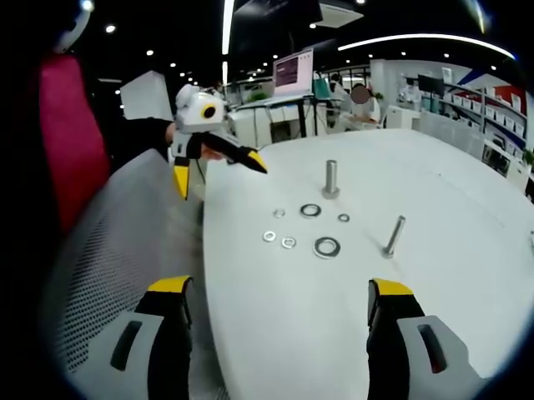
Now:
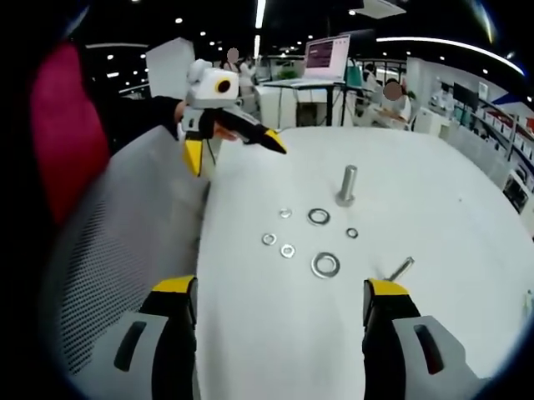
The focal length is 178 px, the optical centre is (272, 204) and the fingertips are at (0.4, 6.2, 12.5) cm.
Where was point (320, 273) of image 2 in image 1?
[323, 254]
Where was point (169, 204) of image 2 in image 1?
[165, 223]
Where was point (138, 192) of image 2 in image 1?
[138, 209]
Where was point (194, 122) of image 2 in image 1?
[182, 148]
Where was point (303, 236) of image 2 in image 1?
[299, 228]
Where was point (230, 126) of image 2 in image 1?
[216, 147]
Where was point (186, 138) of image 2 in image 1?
[175, 164]
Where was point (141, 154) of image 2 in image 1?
[137, 174]
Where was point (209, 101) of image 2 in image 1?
[196, 126]
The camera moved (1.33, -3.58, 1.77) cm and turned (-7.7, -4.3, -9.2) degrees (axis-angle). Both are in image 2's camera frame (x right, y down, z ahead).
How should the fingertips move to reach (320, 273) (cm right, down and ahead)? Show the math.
In image 1: (323, 254)
Lens distortion: small
Corrected for the turn = (323, 254) rotated by (7.7, 4.3, 9.2) degrees = (329, 238)
Disparity in y = 238 - 273 = -35 px
Pixels from centre = 238 - 204 = 34 px
Depth = (focal length * move down - pixels from centre * move ahead) / disparity = (178 * (-3.58) - 34 * 1.77) / (-35) = (-637.24 - 60.18) / (-35) = -697.42 / (-35) = 19.9 cm
Right of the camera ≈ 5.8 cm
Down from the camera ≈ 8.5 cm
Offset = (right, down, depth) - fingertips = (5.8, 8.5, 19.9) - (0.4, 6.2, 12.5) = (5.4, 2.3, 7.4) cm
Between the fingers? no
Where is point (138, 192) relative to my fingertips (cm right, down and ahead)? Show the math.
In image 1: (138, 209)
Lens distortion: too large to triangulate
Depth by eye ≈ 18.7 cm
Right of the camera ≈ -18.1 cm
Down from the camera ≈ -1.5 cm
Offset = (right, down, depth) - fingertips = (-18.1, -1.5, 18.7) - (0.4, 6.2, 12.5) = (-18.5, -7.7, 6.2) cm
Between the fingers? no
